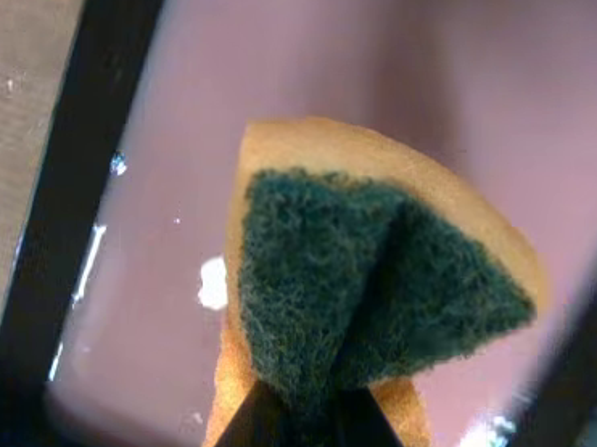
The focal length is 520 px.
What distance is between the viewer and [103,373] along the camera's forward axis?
21.7 cm

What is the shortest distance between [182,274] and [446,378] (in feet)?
0.354

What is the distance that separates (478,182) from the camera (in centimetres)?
17.8

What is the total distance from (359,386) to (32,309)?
14.4cm

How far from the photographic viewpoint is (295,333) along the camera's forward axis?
87 mm

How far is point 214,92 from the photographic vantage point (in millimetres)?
181

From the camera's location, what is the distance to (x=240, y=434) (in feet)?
0.222

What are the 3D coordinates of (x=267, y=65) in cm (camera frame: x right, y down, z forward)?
(-1.0, -5.4, 17.6)

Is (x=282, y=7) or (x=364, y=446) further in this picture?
(x=282, y=7)

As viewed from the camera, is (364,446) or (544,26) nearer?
(364,446)

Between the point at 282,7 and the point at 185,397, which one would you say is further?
the point at 185,397

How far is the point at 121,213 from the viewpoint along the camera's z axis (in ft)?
0.646

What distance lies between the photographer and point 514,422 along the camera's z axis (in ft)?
0.649

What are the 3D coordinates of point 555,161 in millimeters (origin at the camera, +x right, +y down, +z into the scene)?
(87, -21, 173)

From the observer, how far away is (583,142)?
170 millimetres

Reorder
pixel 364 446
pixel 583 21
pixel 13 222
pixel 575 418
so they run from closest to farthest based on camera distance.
pixel 364 446
pixel 583 21
pixel 575 418
pixel 13 222

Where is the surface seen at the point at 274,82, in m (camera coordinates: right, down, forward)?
(-0.008, -0.048, 0.177)

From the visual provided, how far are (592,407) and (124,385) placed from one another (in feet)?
0.578

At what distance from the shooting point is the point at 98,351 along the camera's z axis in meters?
0.214

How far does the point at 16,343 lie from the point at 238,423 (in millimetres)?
145

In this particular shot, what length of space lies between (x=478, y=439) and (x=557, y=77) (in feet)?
0.450

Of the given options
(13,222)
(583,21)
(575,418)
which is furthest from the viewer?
(13,222)

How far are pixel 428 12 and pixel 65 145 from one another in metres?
0.122
